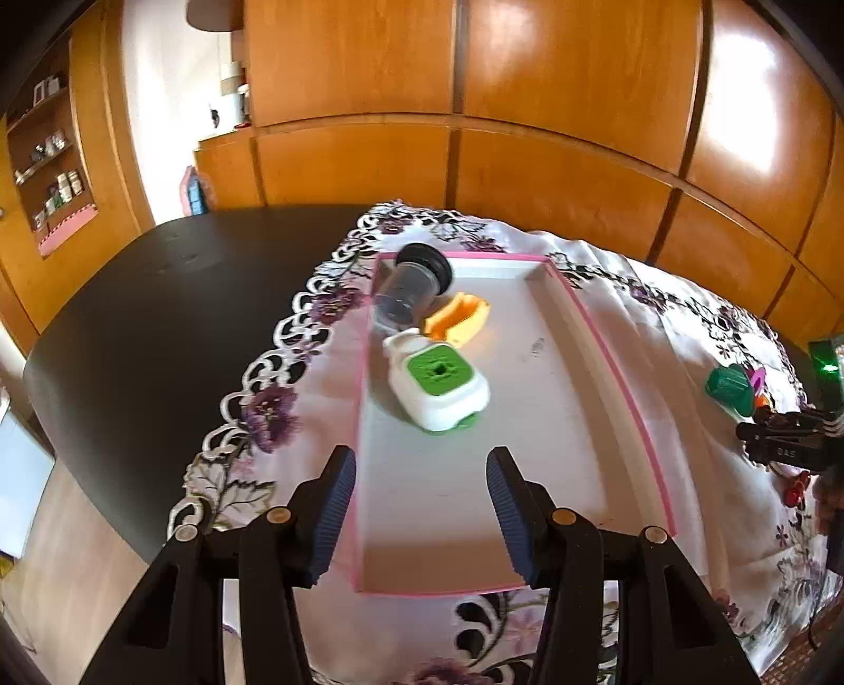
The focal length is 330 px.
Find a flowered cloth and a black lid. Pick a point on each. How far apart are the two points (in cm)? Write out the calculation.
Flowered cloth: at (268, 460), depth ≈ 19.7 cm
Black lid: at (417, 253), depth ≈ 27.0 cm
Offset across the image ≈ 19.1 cm
Depth offset = 27.0 - 19.7 = 7.3 cm
Total distance = √(offset across the image² + depth offset²) = √(19.1² + 7.3²) = 20.4 cm
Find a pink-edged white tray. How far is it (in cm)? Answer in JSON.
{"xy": [426, 534], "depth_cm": 16.9}
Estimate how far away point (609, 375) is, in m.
0.222
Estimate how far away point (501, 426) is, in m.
0.217
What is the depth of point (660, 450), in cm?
20.4
